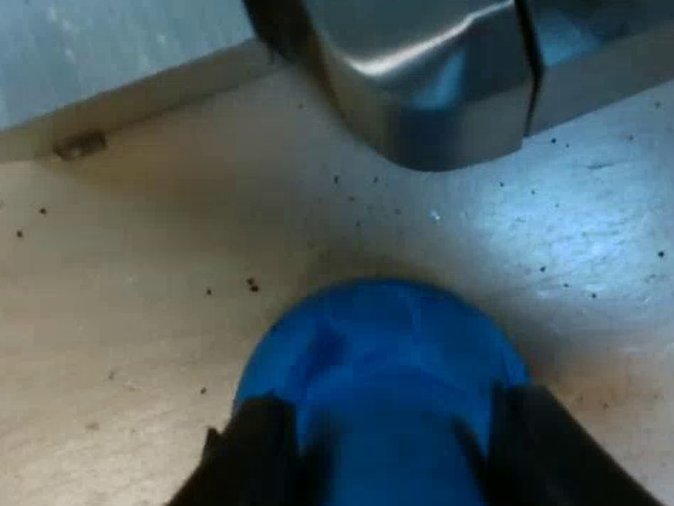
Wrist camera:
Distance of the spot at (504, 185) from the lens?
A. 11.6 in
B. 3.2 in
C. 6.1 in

C

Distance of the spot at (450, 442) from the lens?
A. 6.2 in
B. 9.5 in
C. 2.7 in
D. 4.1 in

D

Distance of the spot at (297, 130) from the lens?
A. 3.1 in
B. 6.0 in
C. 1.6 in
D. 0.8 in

B

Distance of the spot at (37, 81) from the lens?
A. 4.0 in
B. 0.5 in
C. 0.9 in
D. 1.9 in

A

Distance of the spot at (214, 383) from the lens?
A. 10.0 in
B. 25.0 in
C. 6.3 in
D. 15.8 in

C

